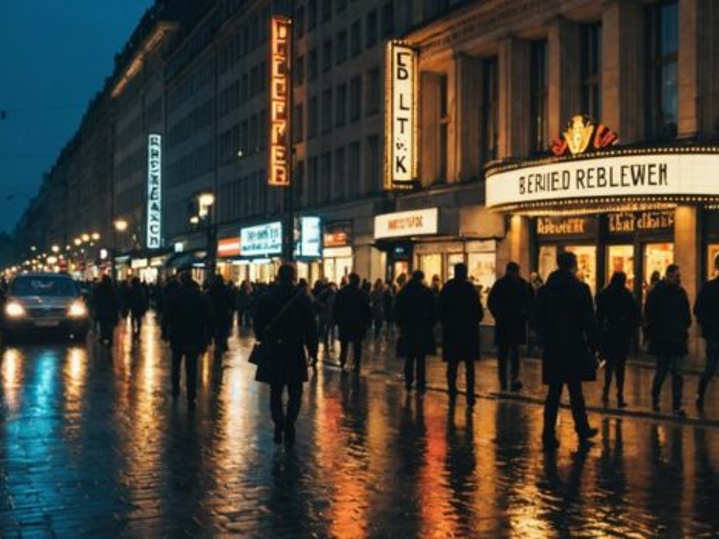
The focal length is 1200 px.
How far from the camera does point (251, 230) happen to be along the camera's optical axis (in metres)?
55.5

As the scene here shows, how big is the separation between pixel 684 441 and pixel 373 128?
32.0 m

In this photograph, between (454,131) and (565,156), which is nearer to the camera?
(565,156)

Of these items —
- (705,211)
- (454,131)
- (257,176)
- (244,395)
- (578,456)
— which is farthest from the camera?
(257,176)

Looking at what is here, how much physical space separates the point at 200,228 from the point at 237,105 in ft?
28.2

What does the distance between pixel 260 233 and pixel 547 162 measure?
3007 centimetres

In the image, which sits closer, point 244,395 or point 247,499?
point 247,499

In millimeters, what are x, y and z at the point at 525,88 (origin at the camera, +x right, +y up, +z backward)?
(4414, 4808, -31561)

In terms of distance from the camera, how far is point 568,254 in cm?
1183

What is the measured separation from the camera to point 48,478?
32.9 feet

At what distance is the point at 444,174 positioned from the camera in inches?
1452

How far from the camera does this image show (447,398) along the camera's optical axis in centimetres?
1708

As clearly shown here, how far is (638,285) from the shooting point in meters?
26.0

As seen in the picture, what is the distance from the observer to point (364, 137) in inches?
1742

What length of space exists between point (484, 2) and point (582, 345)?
856 inches

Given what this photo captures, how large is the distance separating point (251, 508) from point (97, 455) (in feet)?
10.4

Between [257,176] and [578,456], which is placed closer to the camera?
[578,456]

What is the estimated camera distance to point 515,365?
17909 mm

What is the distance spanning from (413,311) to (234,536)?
9769 mm

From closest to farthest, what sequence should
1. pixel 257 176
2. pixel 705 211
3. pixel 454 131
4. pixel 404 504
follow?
pixel 404 504 → pixel 705 211 → pixel 454 131 → pixel 257 176

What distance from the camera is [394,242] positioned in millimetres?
37968

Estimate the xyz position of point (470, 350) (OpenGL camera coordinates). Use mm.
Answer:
(1506, -1099, -16190)

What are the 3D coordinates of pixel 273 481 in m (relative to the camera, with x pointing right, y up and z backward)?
(-0.70, -1.73, -9.84)
